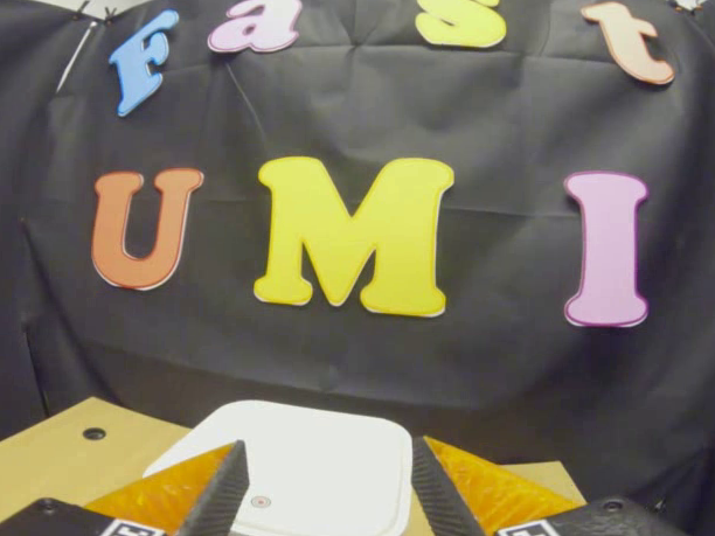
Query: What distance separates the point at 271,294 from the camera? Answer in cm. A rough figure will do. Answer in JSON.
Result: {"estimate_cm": 66}
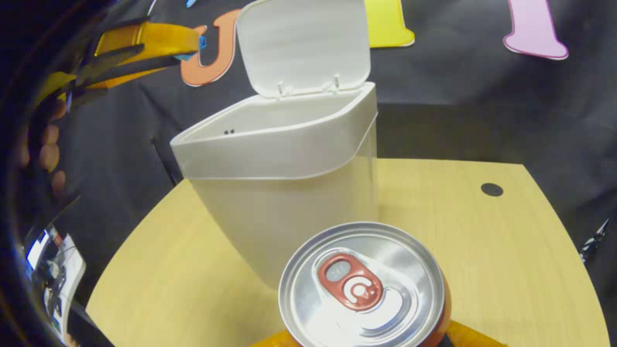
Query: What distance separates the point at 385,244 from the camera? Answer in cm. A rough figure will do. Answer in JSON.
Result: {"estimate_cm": 9}
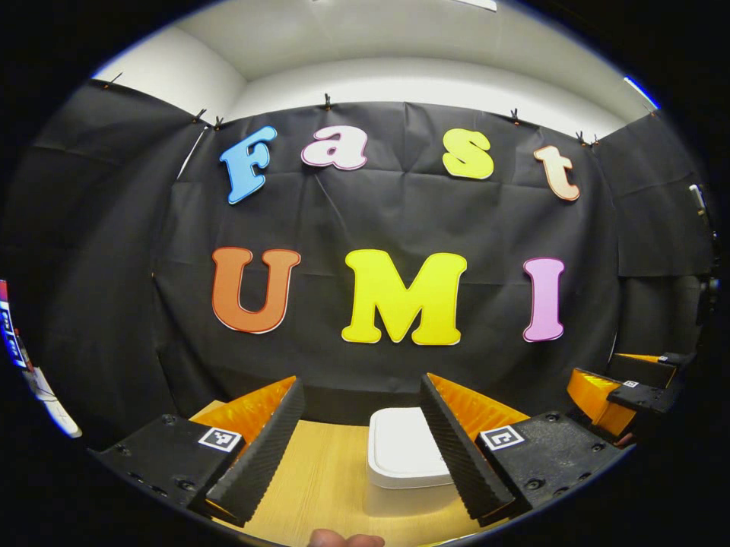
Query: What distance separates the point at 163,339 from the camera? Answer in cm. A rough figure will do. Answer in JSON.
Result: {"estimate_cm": 56}
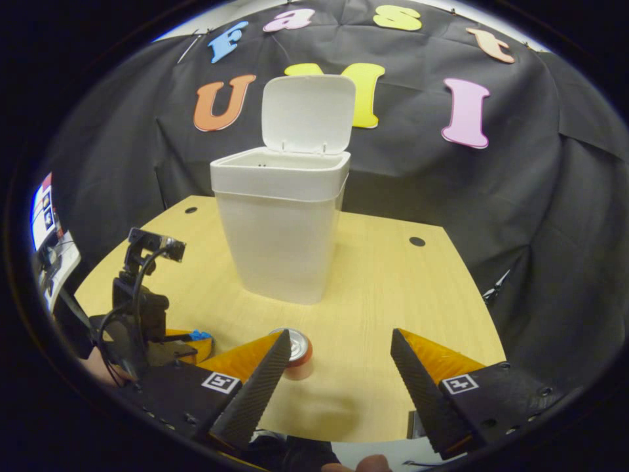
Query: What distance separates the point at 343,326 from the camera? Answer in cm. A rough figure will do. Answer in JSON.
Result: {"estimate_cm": 34}
